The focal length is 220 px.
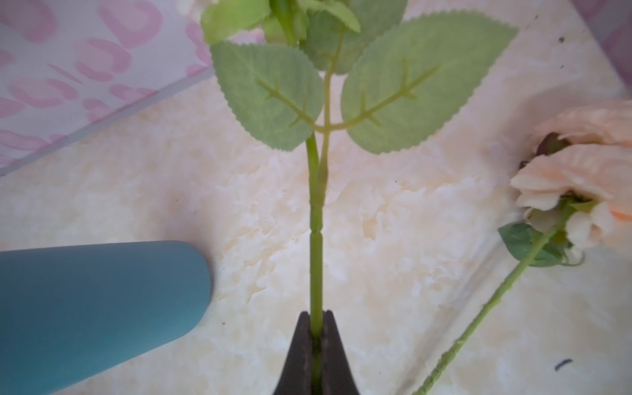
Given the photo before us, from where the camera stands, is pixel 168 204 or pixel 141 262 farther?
pixel 168 204

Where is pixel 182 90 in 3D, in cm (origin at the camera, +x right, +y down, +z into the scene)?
(-18.9, -14.6, 31.8)

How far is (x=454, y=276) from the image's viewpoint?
19.8 centimetres

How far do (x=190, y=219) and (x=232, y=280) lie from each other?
0.092m

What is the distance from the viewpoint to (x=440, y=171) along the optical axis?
21.5cm

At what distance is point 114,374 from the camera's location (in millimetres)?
267

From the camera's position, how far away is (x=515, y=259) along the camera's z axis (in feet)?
0.621

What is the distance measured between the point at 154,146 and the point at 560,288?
0.467 m

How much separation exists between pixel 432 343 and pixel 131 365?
1.106ft

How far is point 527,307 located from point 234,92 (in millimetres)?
258

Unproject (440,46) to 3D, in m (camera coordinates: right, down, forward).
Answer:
(0.035, -0.039, 0.061)

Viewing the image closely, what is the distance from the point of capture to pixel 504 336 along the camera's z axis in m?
0.183

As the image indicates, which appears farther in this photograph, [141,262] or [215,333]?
[215,333]

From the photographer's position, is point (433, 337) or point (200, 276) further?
point (200, 276)

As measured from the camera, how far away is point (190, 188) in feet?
0.935

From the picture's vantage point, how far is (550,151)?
0.556 ft

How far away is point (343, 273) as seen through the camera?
22.2 centimetres

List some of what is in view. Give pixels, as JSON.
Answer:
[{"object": "peach flower", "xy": [578, 171]}]
